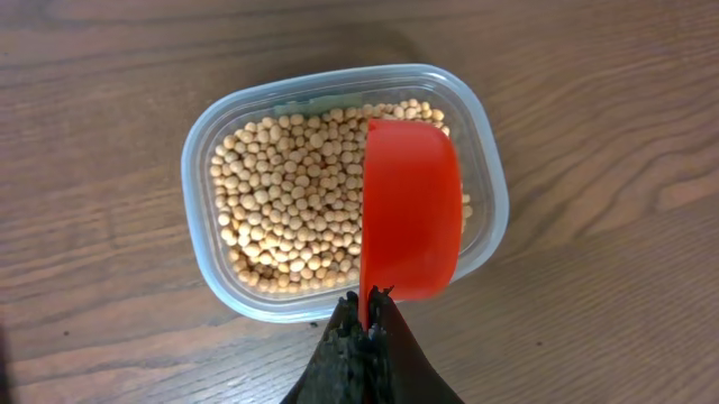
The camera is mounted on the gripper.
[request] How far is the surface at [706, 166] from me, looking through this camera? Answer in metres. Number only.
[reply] 0.303
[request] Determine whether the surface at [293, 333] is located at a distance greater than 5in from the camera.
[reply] yes
